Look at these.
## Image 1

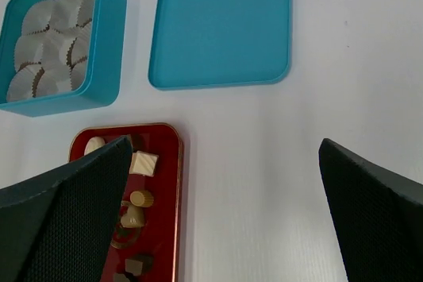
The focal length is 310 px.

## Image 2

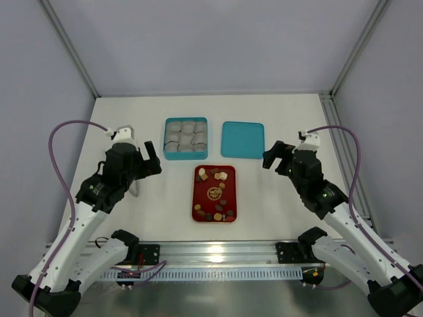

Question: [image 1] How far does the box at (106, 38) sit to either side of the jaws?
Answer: left 16.3 cm

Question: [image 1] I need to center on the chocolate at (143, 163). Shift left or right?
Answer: left

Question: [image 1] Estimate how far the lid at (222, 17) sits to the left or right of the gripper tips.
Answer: left 0.8 cm

